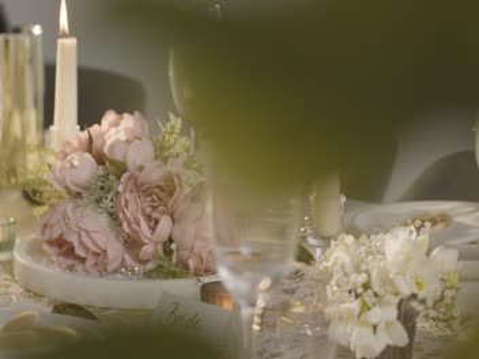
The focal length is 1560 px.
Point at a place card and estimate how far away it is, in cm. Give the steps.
Position in the image: (192, 317)
Endpoints: (155, 308), (233, 327)
Size in pixels = sqrt((233 - 155)^2 + (327 - 308)^2) = 80 px
Real size: about 8.6 cm
Depth = focal length * real size / size in pixels = 1560 * 8.6 / 80 = 167.7 cm
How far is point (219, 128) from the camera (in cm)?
133.7
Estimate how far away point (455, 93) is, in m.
1.344
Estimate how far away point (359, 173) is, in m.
1.365
